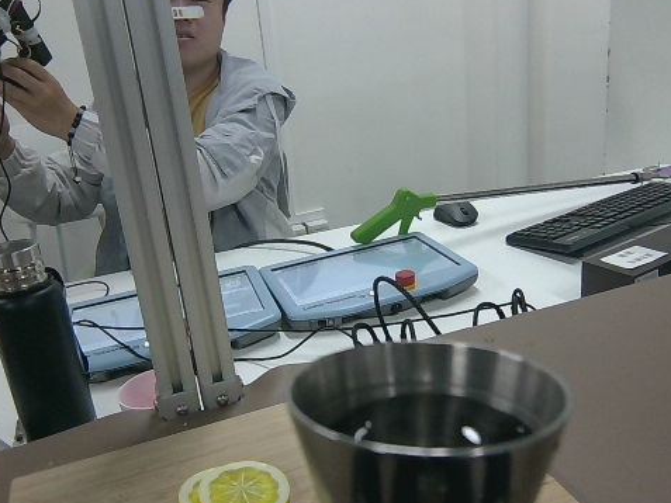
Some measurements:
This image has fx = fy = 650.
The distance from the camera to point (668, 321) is 619 millimetres.
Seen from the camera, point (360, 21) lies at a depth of 2508 millimetres.
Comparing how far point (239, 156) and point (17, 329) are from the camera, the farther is point (239, 156).
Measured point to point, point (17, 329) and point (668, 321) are 624 millimetres apart.
